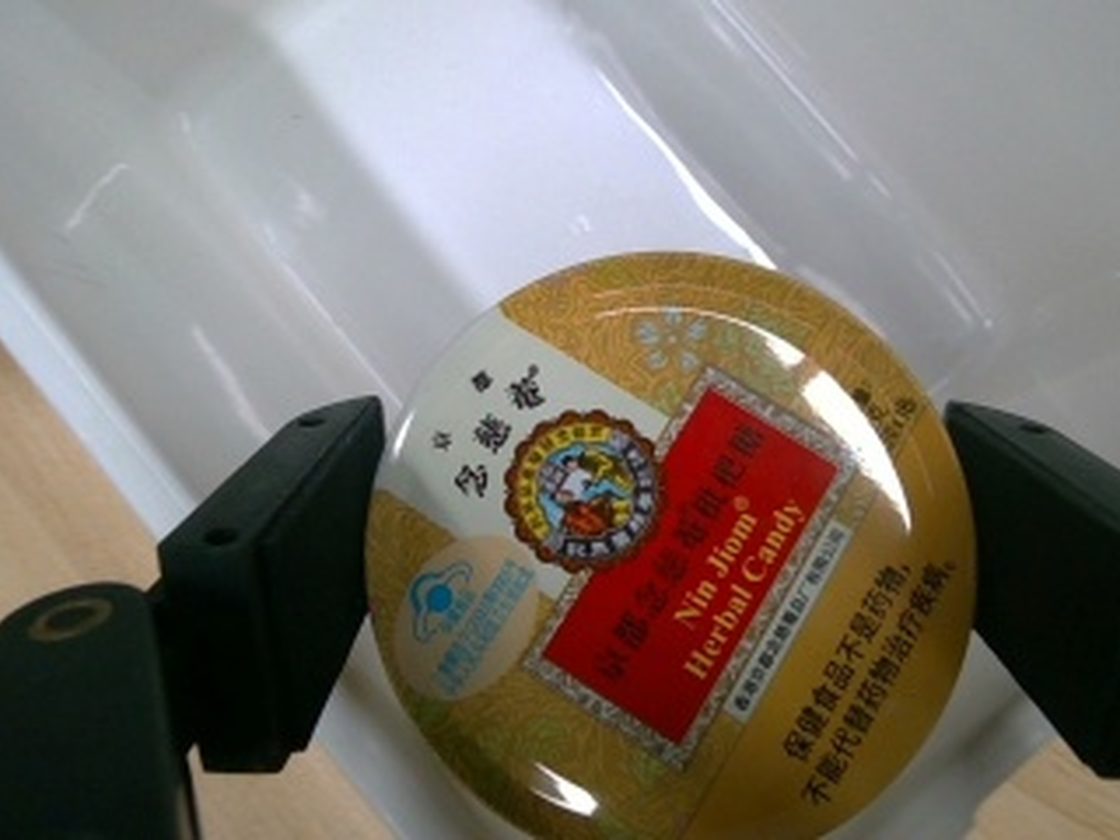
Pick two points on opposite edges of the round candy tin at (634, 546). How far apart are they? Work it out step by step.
Actual size ≈ 6.3 cm
Edges: (369, 546), (971, 546)
Apparent size = 971 − 369 = 602 px
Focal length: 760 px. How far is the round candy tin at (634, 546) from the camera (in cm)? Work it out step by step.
Distance from the camera = focal length × actual size / apparent size = 760 × 6.3 / 602 = 8.0 cm
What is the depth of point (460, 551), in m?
0.08
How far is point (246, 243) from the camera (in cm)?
22.4
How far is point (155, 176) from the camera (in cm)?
22.5
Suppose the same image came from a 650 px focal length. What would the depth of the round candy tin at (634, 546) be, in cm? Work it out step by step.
Distance from the camera = focal length × actual size / apparent size = 650 × 6.3 / 602 = 6.8 cm
